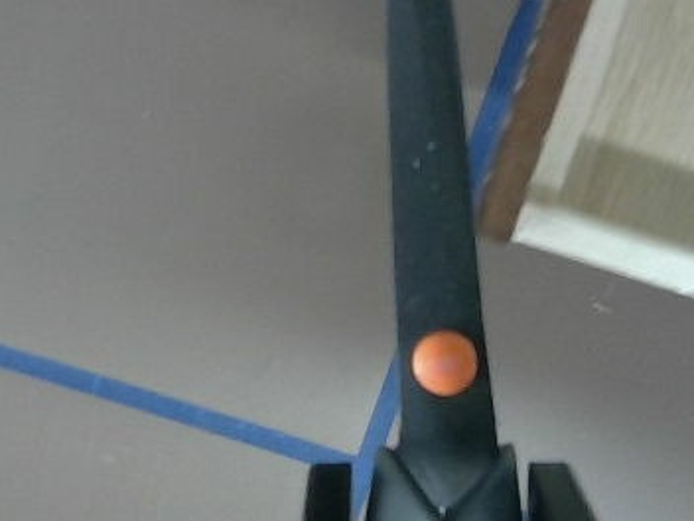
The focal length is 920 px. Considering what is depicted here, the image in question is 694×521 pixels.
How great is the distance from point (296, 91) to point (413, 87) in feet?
0.761

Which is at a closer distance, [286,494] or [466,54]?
[466,54]

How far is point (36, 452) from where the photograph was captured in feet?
1.316

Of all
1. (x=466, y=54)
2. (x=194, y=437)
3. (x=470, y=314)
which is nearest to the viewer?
(x=470, y=314)

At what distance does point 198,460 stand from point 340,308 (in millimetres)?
92

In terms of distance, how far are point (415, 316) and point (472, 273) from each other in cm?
1.1

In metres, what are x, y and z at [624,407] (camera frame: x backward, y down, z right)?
(-0.393, 0.063, 0.120)

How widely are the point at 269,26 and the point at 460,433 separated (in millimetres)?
258

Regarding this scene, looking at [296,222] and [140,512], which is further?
[140,512]

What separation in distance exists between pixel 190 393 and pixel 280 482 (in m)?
0.056

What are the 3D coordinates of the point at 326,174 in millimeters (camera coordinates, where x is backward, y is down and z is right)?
(-377, -35, -8)

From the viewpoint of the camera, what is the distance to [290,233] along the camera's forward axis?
1.252 ft

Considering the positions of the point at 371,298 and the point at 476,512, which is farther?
the point at 371,298

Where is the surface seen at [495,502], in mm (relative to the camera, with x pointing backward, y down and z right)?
(-143, 38, 23)

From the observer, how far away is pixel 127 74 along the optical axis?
1.218 feet

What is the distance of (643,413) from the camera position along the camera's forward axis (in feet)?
1.291

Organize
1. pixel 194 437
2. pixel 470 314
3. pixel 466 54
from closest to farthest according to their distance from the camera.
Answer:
pixel 470 314, pixel 466 54, pixel 194 437

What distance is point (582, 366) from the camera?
0.390 metres

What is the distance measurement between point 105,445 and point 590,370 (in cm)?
21.1

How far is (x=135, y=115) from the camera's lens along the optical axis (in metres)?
0.374

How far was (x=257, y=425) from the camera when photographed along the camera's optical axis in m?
0.397

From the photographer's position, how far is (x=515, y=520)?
0.471 feet

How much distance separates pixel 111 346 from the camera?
15.42 inches
